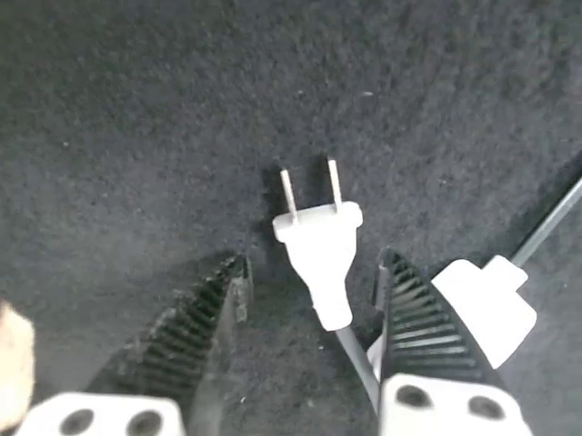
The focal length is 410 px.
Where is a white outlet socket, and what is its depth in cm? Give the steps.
Position in the image: (484, 304)
Edges: (466, 260), (523, 339)
Size in the image = √((523 - 466)² + (339 - 260)²) = 97 px
Physical size ≈ 3.1 cm
Distance = focal length · physical size / size in the image = 410 · 3.1 / 97 = 13.1 cm
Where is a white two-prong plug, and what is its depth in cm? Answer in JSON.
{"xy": [317, 246], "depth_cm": 11.8}
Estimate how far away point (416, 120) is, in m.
0.117
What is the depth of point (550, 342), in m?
0.168
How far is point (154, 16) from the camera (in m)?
0.096
